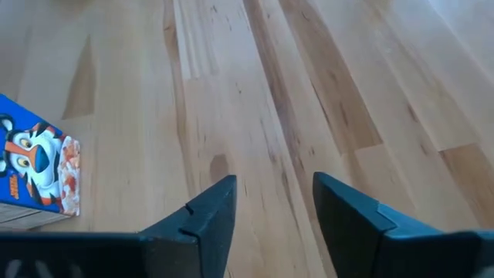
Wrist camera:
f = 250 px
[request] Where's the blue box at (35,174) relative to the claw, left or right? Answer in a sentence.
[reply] Measured against the claw, the blue box lies left.
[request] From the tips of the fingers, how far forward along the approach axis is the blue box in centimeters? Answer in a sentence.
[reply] Projected onto the approach axis, the distance from the fingertips to the blue box comes to 6.1cm.
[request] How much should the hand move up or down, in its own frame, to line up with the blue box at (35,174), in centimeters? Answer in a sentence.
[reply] For the arm to point straight at the blue box at (35,174), its up/down shift in the end effector's frame is 3.0cm down.
